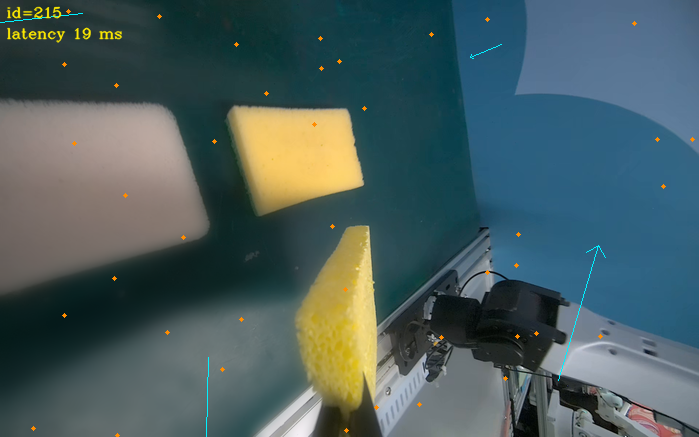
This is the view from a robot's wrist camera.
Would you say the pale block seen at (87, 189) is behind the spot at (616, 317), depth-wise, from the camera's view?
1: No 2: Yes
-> 1
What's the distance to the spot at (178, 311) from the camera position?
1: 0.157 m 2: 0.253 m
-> 1
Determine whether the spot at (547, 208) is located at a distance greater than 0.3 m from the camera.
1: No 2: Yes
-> 2
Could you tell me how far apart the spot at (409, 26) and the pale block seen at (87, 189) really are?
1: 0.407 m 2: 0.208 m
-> 1
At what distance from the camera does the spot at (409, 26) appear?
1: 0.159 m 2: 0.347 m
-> 2
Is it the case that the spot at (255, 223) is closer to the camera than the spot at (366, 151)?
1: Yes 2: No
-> 1
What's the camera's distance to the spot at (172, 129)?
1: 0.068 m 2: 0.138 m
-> 2
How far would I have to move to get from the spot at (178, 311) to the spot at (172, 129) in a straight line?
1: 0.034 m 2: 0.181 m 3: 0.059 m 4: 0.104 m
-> 4
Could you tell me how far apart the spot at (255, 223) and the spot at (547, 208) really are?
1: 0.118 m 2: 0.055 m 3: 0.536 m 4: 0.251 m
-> 3
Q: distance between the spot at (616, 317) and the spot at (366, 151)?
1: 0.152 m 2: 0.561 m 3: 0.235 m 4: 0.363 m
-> 2
